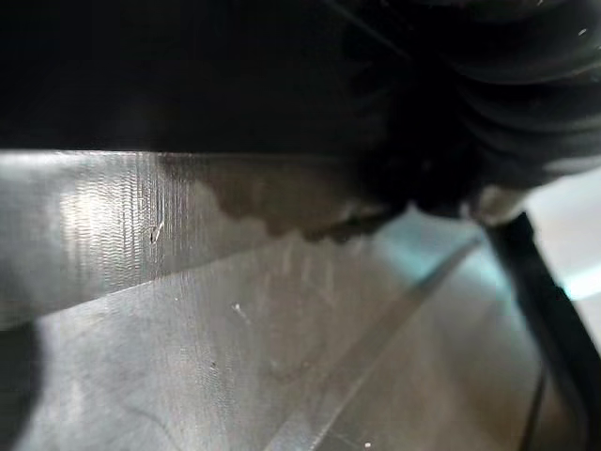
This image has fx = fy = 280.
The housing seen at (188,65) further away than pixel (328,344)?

nope

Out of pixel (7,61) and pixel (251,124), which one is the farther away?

pixel (251,124)

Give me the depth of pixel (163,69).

2.0 inches

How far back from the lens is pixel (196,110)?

2.4 inches

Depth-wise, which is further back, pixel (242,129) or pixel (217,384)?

pixel (217,384)

